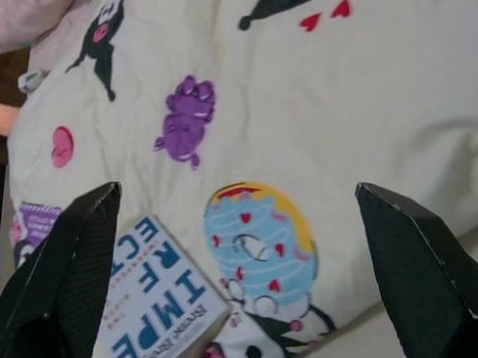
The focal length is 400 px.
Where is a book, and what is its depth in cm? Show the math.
Location: (156, 310)
Endpoints: (100, 339), (192, 263)
Size in the image = sqrt((192 - 100)**2 + (339 - 263)**2) = 119 px
Actual size ~ 15.1 cm
Distance = focal length * actual size / size in the image = 400 * 15.1 / 119 = 50.8 cm
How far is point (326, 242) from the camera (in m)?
0.349
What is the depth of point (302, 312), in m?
0.360
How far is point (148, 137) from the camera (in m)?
0.574
